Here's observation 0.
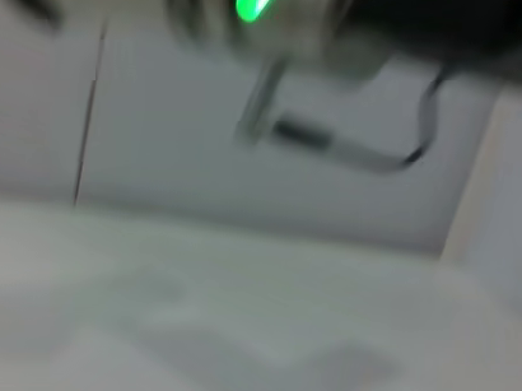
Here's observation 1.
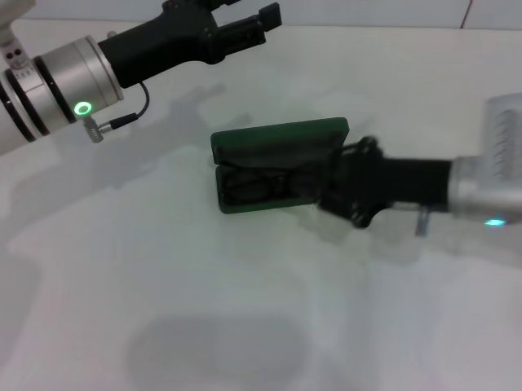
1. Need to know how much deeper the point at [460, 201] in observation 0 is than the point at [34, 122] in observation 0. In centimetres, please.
12.0 cm
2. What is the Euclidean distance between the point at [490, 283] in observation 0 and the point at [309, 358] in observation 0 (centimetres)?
27.3 cm
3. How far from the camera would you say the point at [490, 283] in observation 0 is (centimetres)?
70.9 cm
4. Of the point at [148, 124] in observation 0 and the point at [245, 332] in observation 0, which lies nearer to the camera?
the point at [245, 332] in observation 0
